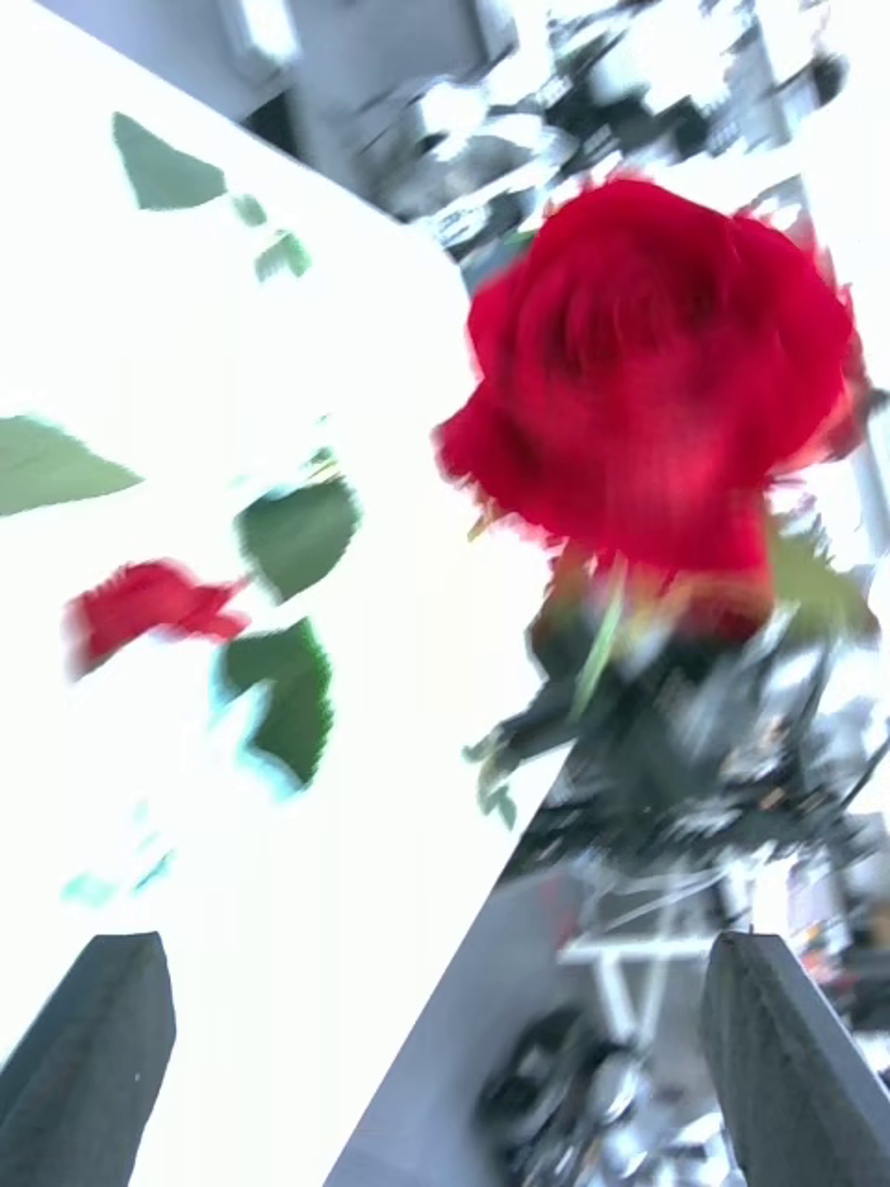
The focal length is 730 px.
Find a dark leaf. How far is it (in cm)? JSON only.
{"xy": [269, 529], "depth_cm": 53.4}
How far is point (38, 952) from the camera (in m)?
0.31
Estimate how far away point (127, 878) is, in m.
0.36
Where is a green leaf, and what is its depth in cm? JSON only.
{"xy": [32, 464], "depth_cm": 36.8}
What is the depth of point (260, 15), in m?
2.23
